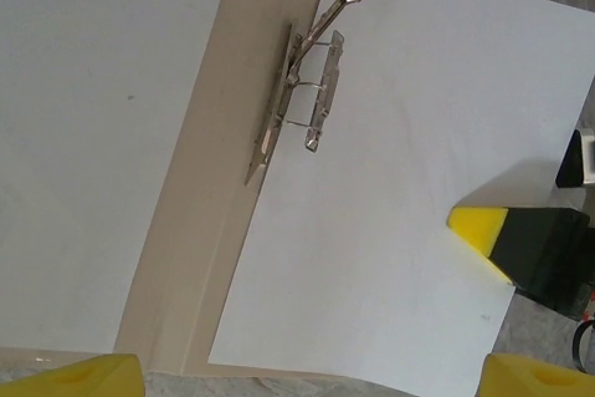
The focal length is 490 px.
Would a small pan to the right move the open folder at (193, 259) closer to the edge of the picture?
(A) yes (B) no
(A) yes
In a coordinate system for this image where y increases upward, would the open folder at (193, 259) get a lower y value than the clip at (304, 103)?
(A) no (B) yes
(B) yes
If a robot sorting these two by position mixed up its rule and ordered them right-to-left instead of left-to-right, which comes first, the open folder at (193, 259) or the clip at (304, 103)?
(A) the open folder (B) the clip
(B) the clip
